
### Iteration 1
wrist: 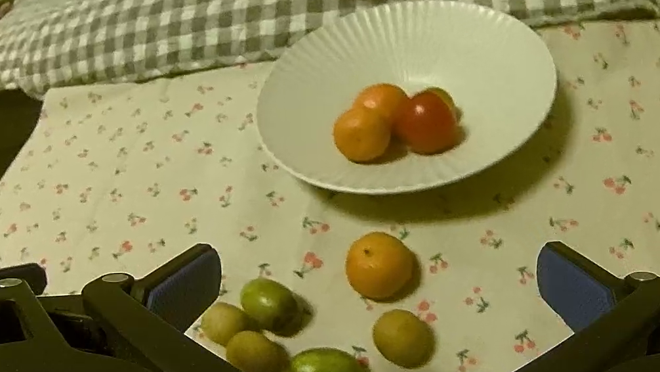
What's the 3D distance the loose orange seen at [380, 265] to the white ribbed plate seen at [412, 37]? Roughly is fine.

approx. 214 millimeters


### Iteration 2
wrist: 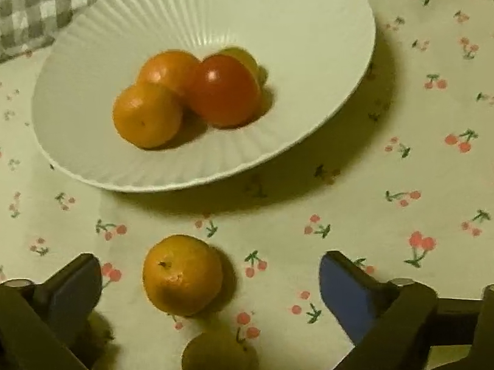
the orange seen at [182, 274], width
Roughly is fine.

approx. 36 millimeters

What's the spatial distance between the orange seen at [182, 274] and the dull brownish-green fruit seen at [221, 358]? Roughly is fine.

approx. 39 millimeters


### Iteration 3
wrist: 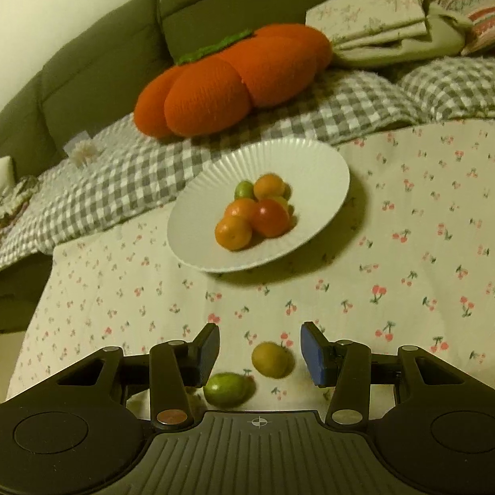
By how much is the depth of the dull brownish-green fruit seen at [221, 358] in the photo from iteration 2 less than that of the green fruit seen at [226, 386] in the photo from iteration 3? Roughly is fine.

42 millimeters

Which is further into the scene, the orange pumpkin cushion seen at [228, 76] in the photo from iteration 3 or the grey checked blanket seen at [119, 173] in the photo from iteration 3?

the grey checked blanket

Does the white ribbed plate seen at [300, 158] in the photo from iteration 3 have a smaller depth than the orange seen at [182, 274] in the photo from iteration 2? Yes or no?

no

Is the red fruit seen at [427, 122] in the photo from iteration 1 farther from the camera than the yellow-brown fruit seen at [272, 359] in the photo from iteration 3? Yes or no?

yes

